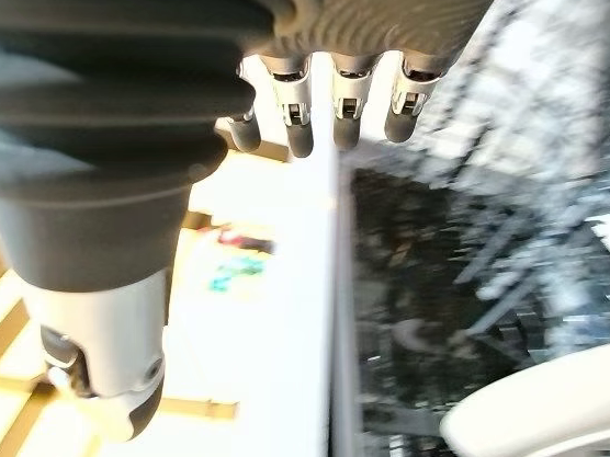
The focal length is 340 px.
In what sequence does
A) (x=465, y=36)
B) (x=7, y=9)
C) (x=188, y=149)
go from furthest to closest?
(x=465, y=36), (x=188, y=149), (x=7, y=9)

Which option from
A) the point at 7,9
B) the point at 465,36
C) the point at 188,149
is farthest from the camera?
the point at 465,36

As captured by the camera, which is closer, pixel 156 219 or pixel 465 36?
pixel 156 219

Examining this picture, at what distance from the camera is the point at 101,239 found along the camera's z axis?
57mm

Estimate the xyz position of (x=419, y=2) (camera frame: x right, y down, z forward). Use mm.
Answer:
(23, -45, 72)

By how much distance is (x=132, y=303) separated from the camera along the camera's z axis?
67mm

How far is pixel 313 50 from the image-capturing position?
8.7 cm

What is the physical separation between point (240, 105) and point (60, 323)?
0.173ft

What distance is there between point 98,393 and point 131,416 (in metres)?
0.012

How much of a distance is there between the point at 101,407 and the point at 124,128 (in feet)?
0.206

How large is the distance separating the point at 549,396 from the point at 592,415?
0.065 ft

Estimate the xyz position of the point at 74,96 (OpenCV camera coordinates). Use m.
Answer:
(-0.029, -0.017, 0.044)

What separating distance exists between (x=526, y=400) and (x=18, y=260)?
0.785ft

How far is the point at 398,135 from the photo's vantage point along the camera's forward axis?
156 mm

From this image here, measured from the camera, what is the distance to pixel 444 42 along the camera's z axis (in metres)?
0.086

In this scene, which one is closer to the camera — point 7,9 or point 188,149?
point 7,9

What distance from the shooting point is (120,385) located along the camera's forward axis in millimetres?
75

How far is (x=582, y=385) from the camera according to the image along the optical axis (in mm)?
178

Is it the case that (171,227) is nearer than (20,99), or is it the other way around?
(20,99)

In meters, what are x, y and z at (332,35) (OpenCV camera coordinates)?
(0.006, -0.044, 0.081)

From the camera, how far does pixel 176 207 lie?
2.49 inches

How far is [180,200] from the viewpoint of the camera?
63mm
